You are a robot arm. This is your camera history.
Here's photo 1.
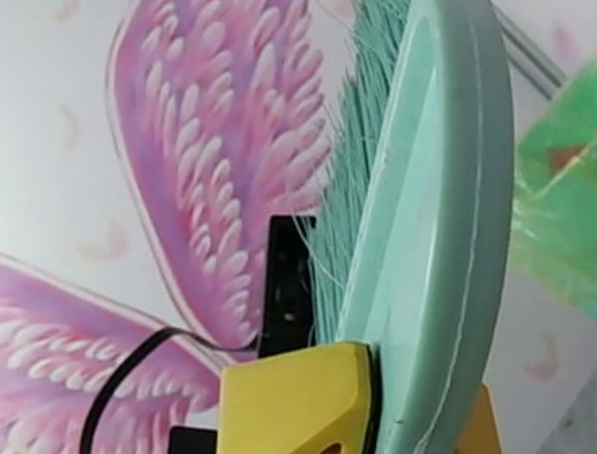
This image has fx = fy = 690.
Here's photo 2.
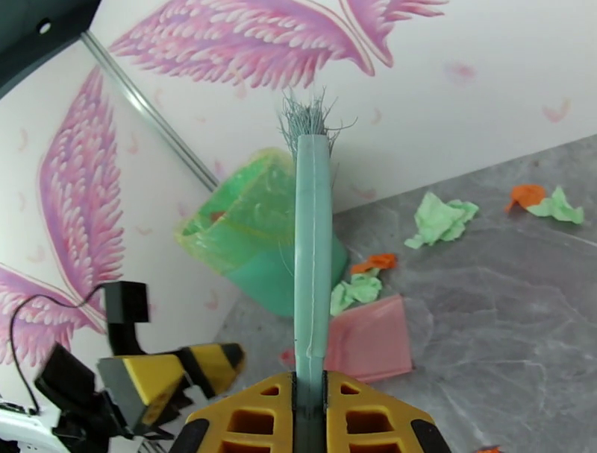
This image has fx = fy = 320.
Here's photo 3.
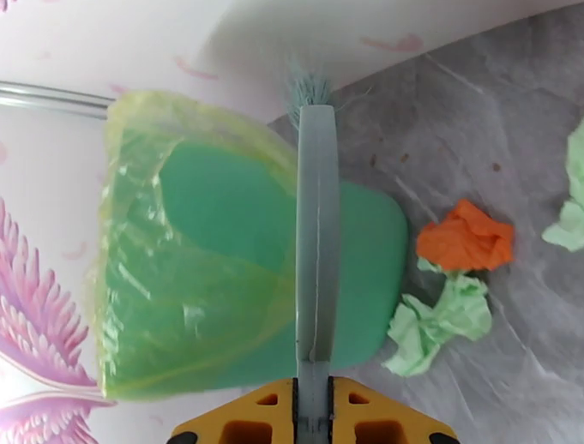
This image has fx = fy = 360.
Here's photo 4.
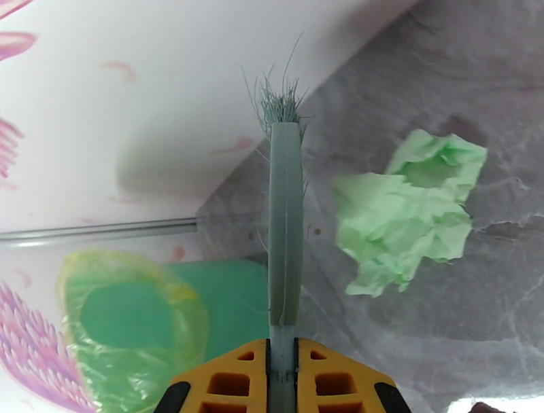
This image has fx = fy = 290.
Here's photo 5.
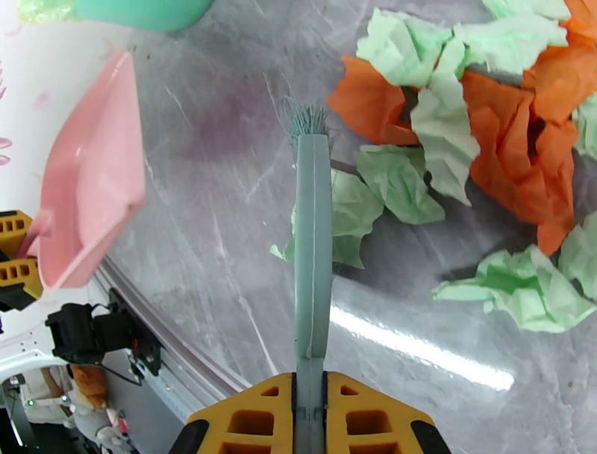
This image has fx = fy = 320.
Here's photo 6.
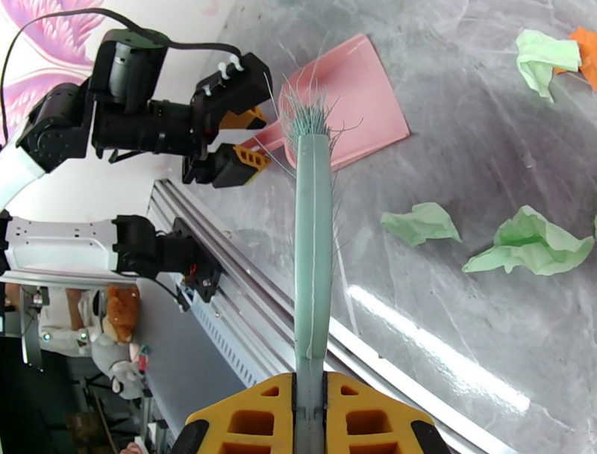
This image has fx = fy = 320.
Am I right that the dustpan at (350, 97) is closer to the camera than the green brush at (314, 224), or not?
No.
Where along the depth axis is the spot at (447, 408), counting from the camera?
21.2 cm.
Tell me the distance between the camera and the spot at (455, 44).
23.2 cm.
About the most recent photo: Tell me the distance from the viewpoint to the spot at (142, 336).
71.1 cm.
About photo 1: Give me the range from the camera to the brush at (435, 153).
8.3 cm.
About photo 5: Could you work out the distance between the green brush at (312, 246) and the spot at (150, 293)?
39.3 cm.
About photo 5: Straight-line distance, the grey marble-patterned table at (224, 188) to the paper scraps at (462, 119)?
21.5 cm.
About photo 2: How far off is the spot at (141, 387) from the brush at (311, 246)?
17.0 cm.
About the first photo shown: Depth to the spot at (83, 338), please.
71.1 cm.
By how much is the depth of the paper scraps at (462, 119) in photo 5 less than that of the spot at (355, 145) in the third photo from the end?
8.3 cm.
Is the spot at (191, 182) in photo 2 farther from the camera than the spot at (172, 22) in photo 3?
Yes.
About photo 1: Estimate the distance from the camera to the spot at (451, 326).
7.8 cm.
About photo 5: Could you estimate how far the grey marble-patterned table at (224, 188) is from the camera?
28.9 cm.
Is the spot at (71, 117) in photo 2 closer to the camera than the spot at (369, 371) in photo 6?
No.
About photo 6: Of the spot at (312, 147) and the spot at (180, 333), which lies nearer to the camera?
The spot at (312, 147).
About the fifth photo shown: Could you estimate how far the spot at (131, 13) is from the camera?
26.5 cm.
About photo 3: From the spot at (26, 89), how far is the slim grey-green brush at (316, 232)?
63.5 cm.
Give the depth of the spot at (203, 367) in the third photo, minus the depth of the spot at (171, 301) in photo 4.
-3.6 cm.
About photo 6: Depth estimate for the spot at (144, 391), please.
67.2 cm.
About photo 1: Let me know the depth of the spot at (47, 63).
74.2 cm.
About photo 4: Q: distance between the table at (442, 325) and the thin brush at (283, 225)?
16.7 cm.
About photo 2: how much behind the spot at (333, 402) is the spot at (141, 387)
9.2 cm.
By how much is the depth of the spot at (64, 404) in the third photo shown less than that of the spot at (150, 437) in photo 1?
20.1 cm.
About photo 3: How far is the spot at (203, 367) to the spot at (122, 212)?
11.6 cm.
